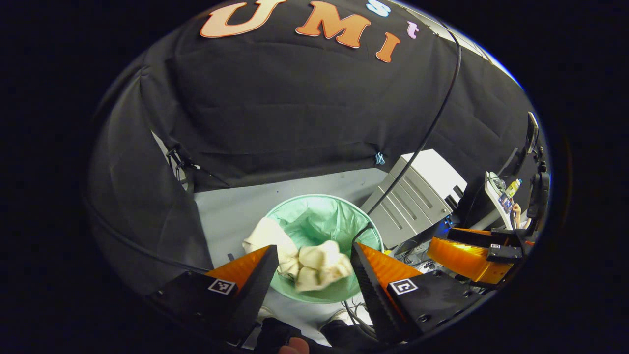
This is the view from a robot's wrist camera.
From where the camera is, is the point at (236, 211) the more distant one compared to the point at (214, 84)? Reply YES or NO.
YES

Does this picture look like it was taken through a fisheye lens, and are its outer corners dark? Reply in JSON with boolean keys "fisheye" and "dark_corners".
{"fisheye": true, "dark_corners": true}

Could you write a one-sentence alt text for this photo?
A fisheye view looks down past two gripper fingers at a pale, crumpled cloth-like item over a lined bin, with black fabric hanging behind.

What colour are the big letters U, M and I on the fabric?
Orange, with the U a paler peach

